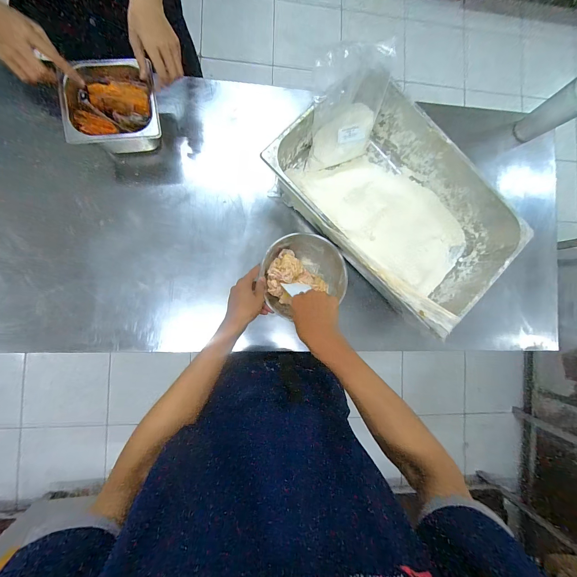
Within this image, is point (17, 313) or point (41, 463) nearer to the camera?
point (17, 313)

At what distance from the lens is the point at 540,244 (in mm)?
772

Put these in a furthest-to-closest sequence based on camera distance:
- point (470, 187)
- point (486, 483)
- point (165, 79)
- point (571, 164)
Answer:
point (571, 164) → point (486, 483) → point (470, 187) → point (165, 79)

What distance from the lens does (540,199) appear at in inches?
29.99

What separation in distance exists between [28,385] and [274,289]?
6.003 feet

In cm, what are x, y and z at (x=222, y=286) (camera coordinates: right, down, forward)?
(-15.9, -0.5, 64.3)

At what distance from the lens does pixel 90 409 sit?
1.690 meters

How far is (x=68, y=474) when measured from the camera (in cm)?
166.7

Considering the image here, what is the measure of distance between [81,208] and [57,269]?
15.1cm

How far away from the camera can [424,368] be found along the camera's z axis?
69.29 inches

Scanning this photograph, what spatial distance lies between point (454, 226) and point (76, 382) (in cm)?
206.5

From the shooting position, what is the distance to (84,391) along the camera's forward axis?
164.6 centimetres

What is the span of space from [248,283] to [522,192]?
2.747 feet

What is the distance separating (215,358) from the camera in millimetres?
449

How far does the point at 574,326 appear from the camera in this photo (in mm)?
1695

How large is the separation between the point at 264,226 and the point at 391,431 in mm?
499

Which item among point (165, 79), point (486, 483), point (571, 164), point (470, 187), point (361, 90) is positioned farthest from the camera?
point (571, 164)

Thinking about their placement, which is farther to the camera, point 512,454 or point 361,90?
point 512,454

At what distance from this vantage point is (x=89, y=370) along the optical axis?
160.4 cm

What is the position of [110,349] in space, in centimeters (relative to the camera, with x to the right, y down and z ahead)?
(-40.4, 13.8, 60.9)

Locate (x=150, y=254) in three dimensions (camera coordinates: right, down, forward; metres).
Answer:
(-0.323, -0.079, 0.626)

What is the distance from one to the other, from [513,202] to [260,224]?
0.754 meters
